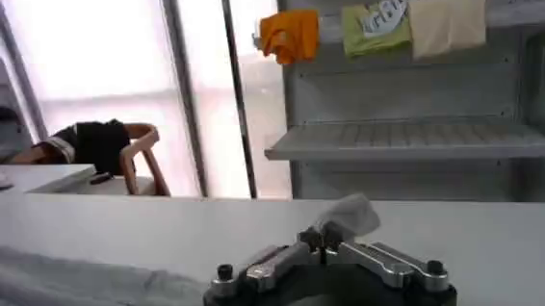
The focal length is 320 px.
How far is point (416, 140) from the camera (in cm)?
104.2
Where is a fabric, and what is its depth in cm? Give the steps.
Pixel: (290, 29)
Opposite edges: (261, 39), (318, 35)
Size in pixels = √((318 − 261)² + (39 − 35)²) = 57 px
Actual size ≈ 18.1 cm
Distance = focal length × actual size ÷ size in pixels = 320 × 18.1 ÷ 57 = 101.6 cm
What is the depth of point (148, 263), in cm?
39.9
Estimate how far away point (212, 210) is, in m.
0.535
